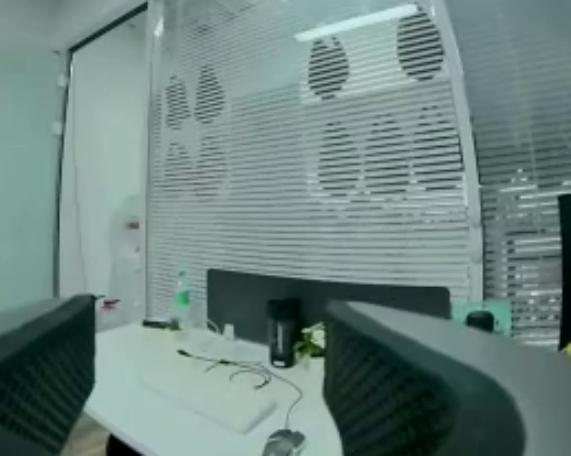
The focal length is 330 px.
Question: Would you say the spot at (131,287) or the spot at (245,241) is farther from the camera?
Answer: spot at (131,287)

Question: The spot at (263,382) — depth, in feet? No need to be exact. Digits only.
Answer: 3

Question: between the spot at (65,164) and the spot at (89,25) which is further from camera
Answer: spot at (65,164)

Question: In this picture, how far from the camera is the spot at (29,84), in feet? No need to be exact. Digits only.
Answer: 5

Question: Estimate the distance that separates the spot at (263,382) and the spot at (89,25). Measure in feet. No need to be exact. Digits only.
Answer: 7

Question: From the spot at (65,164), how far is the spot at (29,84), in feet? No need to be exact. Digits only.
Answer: 2

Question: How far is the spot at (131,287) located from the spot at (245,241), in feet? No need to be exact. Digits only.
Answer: 5

